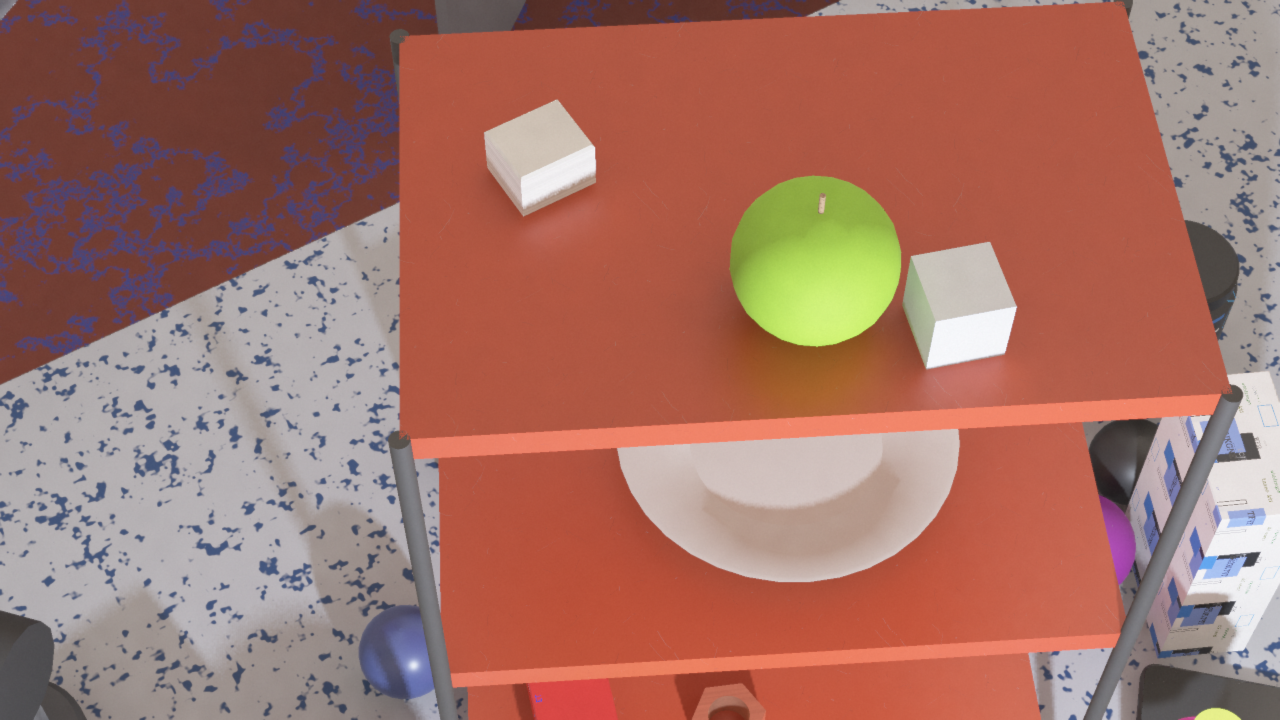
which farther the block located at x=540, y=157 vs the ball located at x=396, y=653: the ball
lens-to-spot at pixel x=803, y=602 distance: 1032 millimetres
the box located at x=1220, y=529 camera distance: 1137 millimetres
